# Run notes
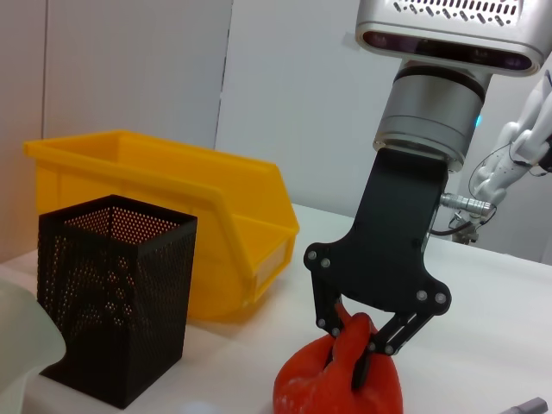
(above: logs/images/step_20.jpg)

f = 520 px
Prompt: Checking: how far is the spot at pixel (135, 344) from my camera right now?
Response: about 324 millimetres

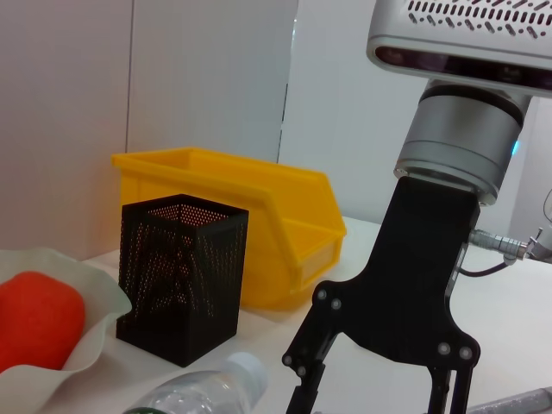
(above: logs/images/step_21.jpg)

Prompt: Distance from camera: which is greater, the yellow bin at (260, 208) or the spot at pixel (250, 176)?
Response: the spot at pixel (250, 176)

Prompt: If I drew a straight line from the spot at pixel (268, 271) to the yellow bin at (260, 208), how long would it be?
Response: about 60 millimetres

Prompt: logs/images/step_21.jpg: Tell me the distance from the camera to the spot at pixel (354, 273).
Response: about 635 millimetres

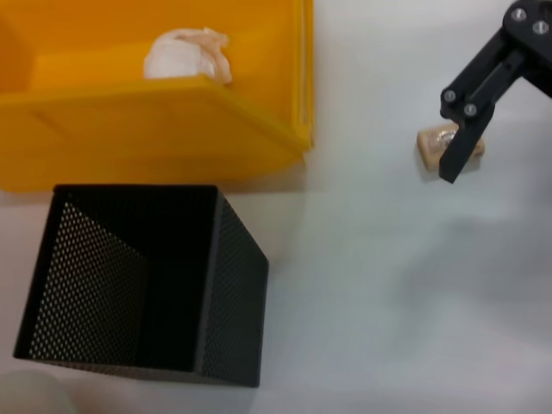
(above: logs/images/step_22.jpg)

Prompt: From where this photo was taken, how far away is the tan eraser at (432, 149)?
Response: about 304 millimetres

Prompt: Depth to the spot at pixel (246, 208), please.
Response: about 325 millimetres

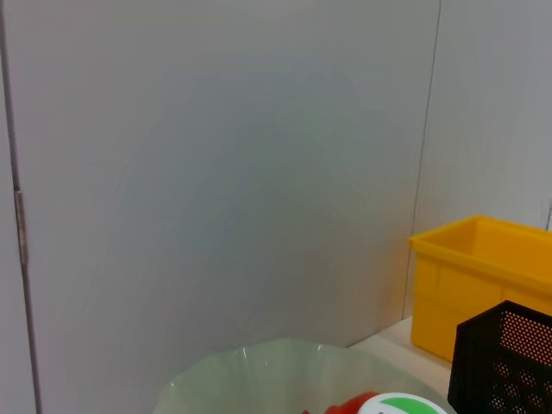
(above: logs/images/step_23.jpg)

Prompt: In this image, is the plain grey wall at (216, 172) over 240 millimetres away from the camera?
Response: yes

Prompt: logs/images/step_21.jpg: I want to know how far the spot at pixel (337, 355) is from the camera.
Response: about 438 millimetres

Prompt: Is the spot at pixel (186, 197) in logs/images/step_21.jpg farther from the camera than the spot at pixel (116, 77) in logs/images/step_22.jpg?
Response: yes

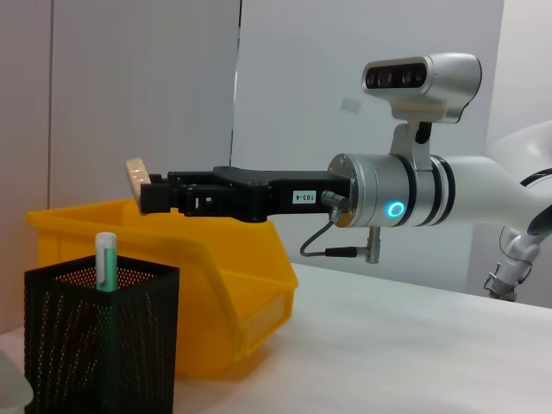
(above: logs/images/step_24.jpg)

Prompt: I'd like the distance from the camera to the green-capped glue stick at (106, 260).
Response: about 381 millimetres

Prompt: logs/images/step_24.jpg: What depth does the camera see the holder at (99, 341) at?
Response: about 317 millimetres

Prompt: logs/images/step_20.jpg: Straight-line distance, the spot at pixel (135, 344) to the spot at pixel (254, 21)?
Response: about 633 millimetres

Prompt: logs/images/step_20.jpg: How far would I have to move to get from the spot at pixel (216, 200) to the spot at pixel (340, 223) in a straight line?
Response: about 408 millimetres

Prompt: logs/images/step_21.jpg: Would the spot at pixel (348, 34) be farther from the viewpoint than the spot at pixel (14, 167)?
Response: yes

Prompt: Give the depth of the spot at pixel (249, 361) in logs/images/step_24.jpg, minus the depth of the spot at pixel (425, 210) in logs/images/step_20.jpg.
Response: 200 millimetres

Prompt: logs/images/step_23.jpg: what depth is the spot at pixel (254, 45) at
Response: about 380 millimetres

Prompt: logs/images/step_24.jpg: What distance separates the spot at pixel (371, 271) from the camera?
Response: about 856 millimetres

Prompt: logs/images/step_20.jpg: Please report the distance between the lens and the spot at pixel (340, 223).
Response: about 780 millimetres

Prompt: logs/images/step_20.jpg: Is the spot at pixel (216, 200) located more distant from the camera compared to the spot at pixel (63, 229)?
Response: yes

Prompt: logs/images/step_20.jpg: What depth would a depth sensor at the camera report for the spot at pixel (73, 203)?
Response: about 451 millimetres

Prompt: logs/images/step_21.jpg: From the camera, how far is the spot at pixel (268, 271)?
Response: about 484 millimetres

